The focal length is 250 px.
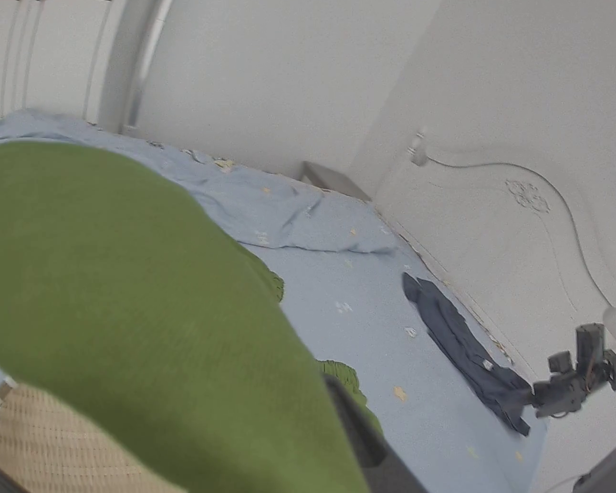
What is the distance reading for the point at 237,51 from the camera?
3.742ft

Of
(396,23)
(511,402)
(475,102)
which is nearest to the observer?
(511,402)

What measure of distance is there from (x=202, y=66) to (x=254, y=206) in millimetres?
1070

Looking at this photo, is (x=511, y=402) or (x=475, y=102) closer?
(x=511, y=402)

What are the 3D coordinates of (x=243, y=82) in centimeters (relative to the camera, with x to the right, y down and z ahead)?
(-37.7, -96.6, 126.3)

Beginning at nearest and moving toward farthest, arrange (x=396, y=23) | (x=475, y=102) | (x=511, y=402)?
(x=511, y=402) → (x=475, y=102) → (x=396, y=23)

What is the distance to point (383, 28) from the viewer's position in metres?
1.298

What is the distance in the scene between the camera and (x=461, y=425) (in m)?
0.442

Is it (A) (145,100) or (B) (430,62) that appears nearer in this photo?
(A) (145,100)

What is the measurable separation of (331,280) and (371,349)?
220 mm

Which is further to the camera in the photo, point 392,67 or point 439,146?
point 392,67

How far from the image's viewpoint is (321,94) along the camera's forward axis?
4.854 ft

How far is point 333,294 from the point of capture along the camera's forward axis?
0.641 meters

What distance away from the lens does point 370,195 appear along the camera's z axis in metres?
1.704

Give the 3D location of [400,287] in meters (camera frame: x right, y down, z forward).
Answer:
(0.334, 0.146, 0.856)

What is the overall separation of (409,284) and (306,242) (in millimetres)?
429

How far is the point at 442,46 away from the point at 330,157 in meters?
1.135

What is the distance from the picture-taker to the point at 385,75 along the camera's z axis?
1.529 meters

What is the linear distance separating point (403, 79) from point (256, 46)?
104.7 cm

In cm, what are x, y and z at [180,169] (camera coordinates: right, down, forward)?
(-39.9, -24.2, 70.0)

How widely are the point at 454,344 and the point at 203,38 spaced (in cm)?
180.3

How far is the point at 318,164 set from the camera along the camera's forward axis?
70.97 inches

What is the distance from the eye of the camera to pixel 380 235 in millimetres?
996
